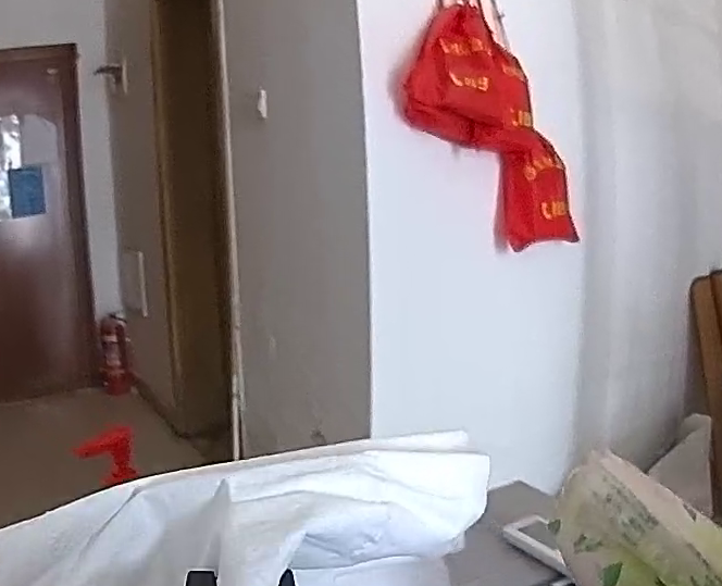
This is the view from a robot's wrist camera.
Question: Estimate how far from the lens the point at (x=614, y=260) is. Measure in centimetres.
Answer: about 192.5 centimetres

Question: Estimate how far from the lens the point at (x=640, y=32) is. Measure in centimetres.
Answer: about 192.0 centimetres

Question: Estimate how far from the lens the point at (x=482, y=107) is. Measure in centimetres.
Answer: about 142.7 centimetres

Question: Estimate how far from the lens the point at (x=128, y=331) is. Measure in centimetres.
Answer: about 360.4 centimetres

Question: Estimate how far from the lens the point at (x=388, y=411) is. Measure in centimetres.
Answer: about 154.8 centimetres

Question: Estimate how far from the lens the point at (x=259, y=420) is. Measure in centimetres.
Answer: about 211.6 centimetres

